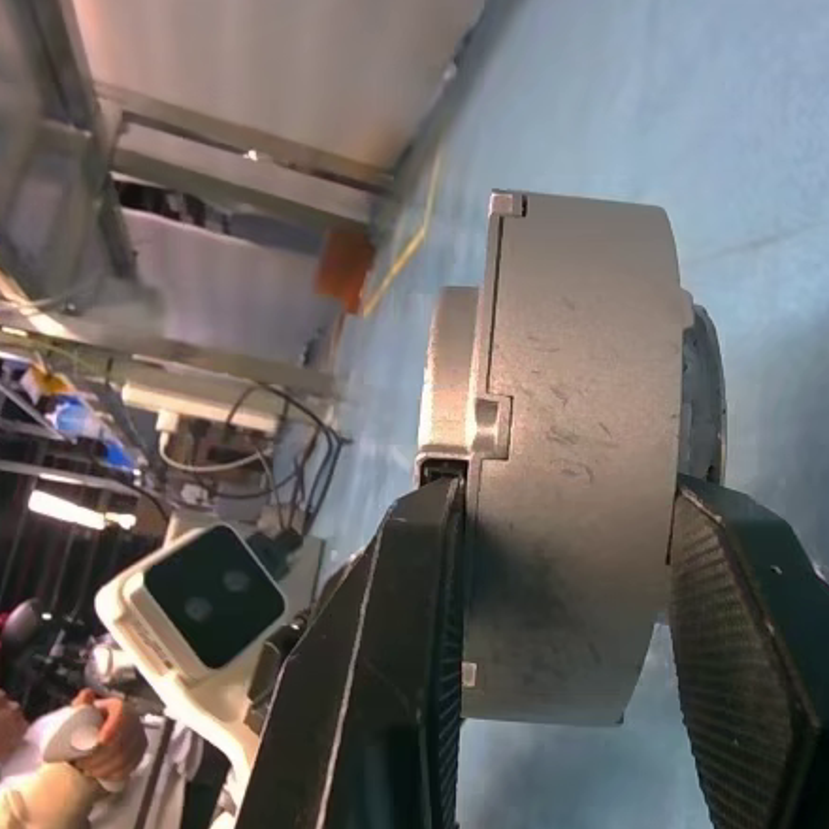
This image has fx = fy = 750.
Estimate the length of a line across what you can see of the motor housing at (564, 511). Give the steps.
Actual size ≈ 7.3 cm
Opposite edges: (548, 721), (590, 200)
Size in pixels = √((590 - 548)² + (721 - 200)²) = 523 px
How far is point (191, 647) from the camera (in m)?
0.239
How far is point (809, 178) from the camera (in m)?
0.181
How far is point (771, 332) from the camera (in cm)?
18.0
